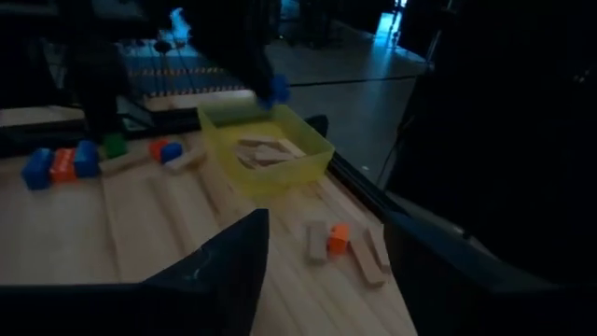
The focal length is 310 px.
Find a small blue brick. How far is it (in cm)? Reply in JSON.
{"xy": [35, 169], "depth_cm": 44.3}
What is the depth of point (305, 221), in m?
0.495
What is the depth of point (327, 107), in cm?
292.9
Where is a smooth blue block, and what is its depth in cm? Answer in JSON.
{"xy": [86, 162], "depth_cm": 48.0}
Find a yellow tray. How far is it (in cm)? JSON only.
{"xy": [233, 118], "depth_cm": 69.6}
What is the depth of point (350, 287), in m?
0.408
